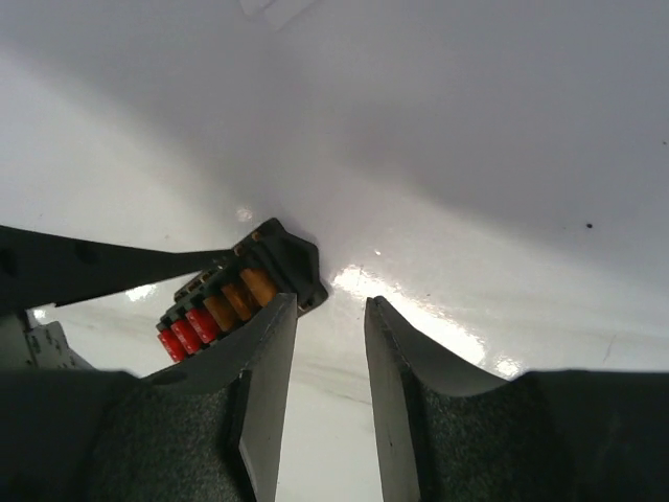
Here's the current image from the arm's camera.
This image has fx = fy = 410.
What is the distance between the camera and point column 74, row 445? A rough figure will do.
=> Around 0.03 meters.
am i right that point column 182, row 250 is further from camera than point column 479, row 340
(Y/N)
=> Y
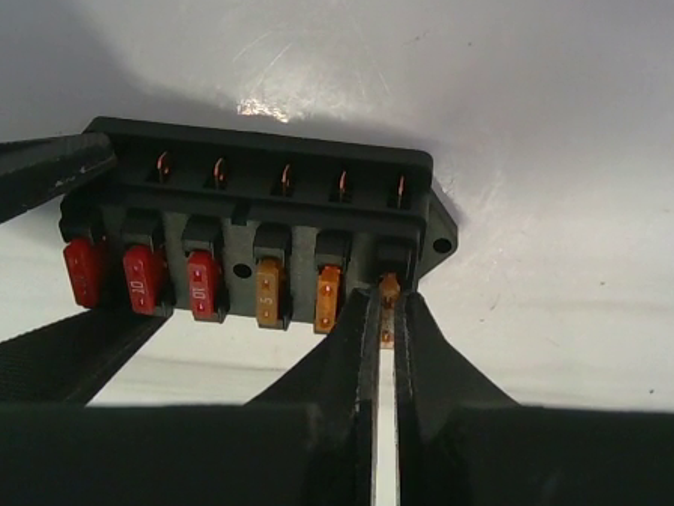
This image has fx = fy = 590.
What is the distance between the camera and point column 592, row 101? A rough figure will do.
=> Around 0.14 meters.
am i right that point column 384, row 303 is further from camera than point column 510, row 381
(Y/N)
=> N
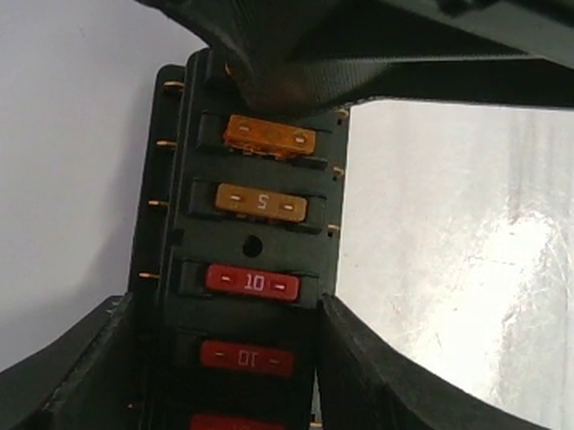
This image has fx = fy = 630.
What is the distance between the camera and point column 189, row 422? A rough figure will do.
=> Around 0.13 meters.
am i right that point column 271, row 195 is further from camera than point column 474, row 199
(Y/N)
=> N
